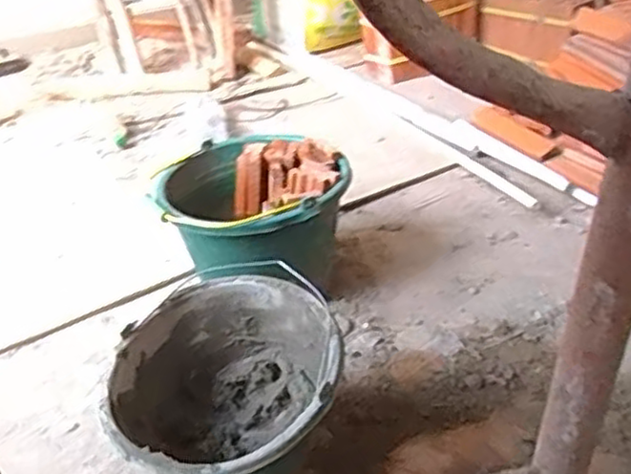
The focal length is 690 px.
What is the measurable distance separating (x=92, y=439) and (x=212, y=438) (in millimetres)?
177

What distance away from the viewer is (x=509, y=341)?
107.3cm

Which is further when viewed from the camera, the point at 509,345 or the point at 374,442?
the point at 509,345

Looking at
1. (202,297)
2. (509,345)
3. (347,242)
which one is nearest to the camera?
(202,297)

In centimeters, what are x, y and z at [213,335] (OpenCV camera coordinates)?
(-13.3, 12.9, 92.3)

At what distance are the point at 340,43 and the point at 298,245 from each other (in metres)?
1.308

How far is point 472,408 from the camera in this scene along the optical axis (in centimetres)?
96.3

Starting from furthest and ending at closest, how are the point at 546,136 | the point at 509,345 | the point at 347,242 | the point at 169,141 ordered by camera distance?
the point at 169,141 > the point at 546,136 > the point at 347,242 > the point at 509,345

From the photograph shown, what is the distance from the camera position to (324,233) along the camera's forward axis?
1151 mm

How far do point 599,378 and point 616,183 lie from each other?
0.156 m

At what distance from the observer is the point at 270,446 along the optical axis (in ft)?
2.382

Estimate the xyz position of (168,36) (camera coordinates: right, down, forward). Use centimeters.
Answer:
(-50.1, -68.7, 239.9)

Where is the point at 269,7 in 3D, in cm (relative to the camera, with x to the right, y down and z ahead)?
(-16.1, -81.7, 245.9)

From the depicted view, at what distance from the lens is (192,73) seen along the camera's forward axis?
2.194 metres

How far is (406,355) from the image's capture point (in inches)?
41.89

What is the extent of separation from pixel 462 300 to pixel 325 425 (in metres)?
0.367

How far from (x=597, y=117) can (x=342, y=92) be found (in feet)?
5.727

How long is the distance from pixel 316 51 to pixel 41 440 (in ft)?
5.412

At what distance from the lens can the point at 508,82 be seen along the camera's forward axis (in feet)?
1.103

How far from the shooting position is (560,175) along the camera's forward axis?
1518 mm

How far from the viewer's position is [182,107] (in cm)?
191.9

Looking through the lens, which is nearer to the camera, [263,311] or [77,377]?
[263,311]

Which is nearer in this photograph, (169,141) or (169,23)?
(169,141)
